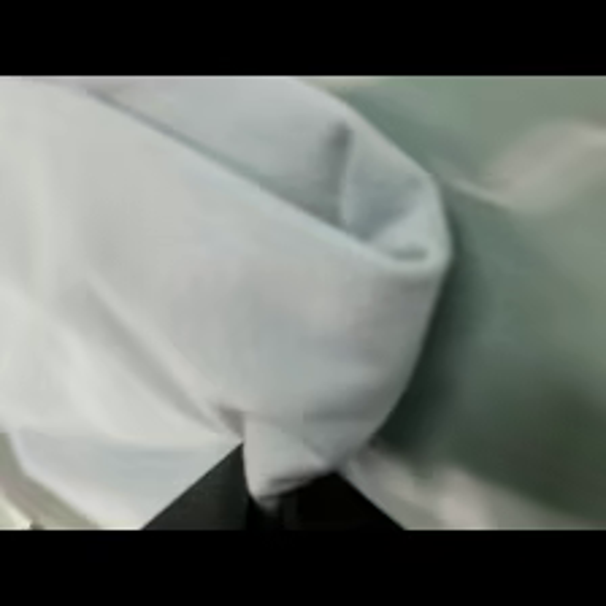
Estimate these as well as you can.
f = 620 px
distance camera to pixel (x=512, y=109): 4 inches.
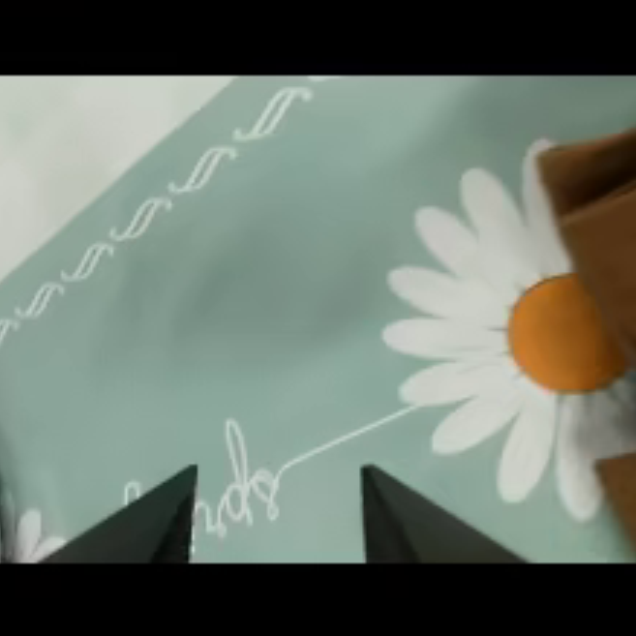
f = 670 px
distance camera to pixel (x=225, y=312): 11 inches.
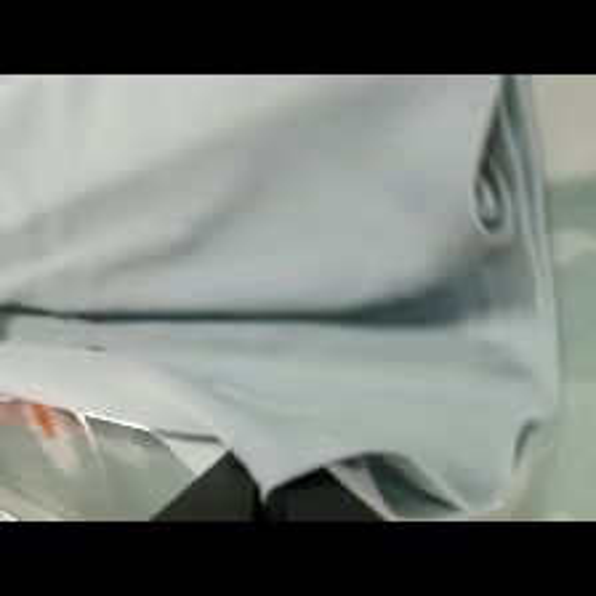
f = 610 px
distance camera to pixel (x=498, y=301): 9 inches.
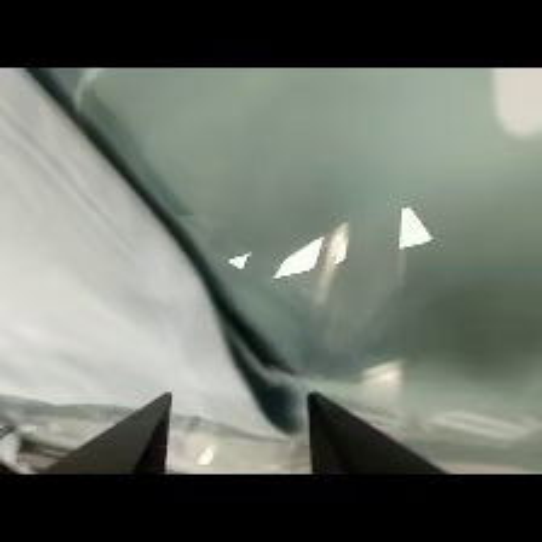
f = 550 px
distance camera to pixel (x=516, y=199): 4 inches.
